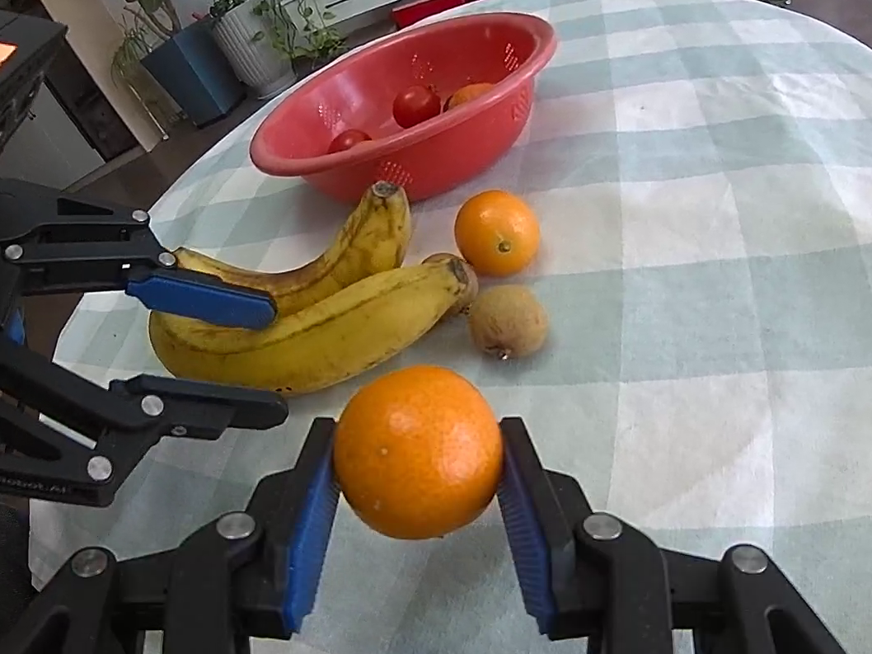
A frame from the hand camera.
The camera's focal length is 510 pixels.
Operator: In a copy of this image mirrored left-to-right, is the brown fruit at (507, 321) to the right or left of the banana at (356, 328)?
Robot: Left
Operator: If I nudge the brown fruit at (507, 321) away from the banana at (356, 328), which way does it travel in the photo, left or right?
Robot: Right
